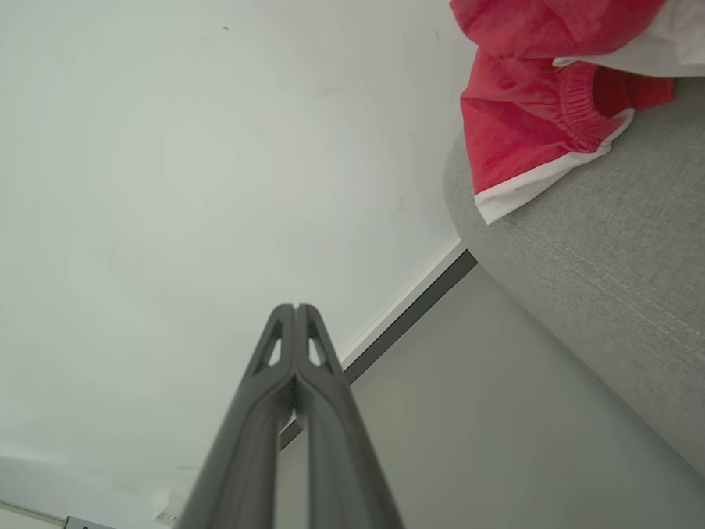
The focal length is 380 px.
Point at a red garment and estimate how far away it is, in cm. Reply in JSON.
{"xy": [548, 113], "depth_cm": 21.5}
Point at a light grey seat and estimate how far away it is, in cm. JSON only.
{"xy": [646, 258], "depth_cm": 18.8}
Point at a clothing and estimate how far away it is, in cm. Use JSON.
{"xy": [701, 23], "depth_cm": 15.2}
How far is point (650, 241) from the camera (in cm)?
18.7
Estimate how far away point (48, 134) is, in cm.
57.2
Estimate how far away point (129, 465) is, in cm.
97.0
